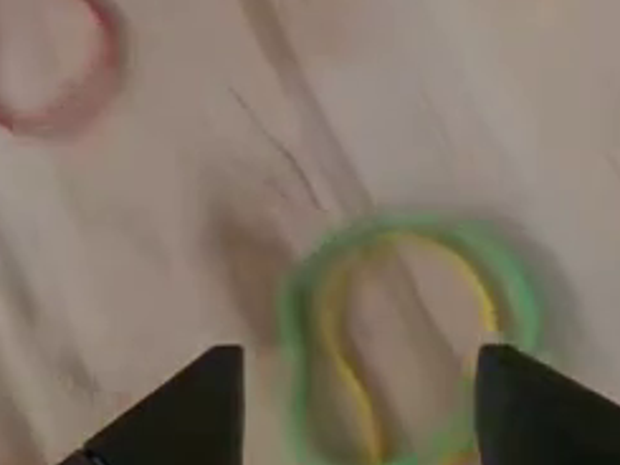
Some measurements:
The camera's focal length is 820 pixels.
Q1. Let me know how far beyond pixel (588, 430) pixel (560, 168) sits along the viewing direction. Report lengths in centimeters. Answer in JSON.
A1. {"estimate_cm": 10.5}

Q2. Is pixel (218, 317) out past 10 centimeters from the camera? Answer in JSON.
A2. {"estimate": true}

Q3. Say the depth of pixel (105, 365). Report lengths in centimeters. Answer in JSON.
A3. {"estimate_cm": 19.4}

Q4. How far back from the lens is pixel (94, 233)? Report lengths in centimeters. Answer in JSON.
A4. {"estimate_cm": 19.7}

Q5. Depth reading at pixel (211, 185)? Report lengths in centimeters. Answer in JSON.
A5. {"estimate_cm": 19.4}

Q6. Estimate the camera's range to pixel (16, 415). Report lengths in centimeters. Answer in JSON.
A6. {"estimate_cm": 19.6}

